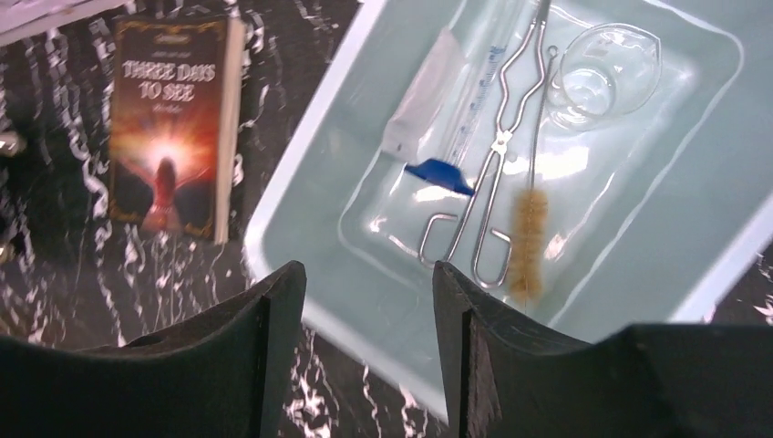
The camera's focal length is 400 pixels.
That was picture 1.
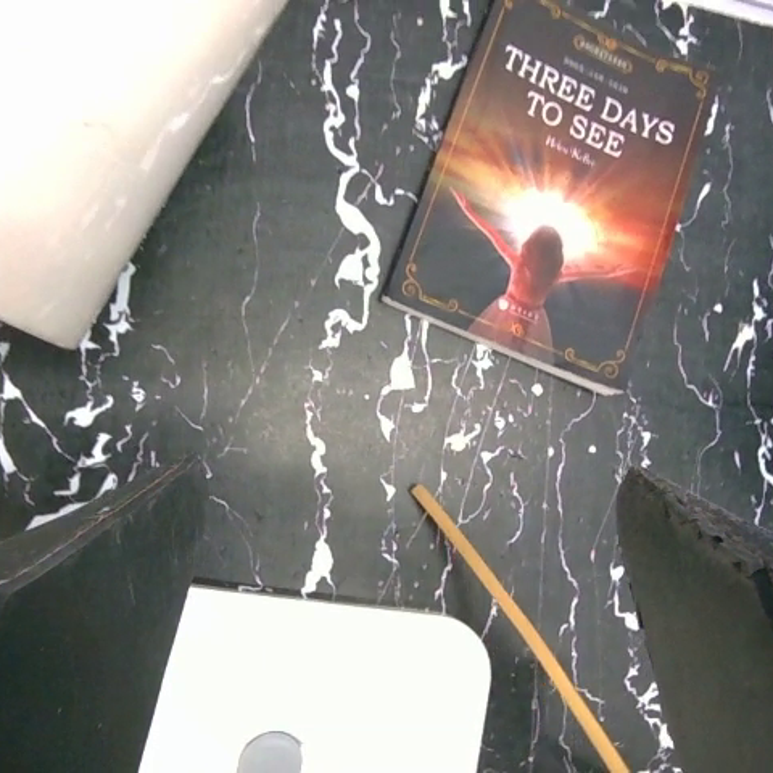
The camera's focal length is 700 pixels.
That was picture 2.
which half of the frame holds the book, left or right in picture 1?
Left.
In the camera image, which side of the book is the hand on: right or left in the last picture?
Left.
